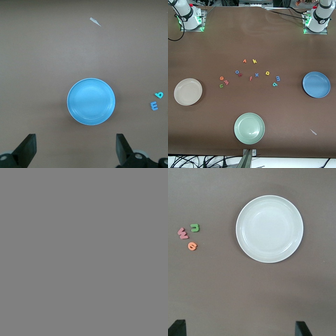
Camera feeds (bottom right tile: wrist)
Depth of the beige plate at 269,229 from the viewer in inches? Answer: The z-distance from the camera to the beige plate at 269,229 is 22.3 inches.
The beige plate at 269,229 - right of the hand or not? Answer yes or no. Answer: Yes
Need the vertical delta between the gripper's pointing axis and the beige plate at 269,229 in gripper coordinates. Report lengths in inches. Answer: On the wrist cam picture, the beige plate at 269,229 is away from where the fingers aim, vertically, by 3.9 inches up.
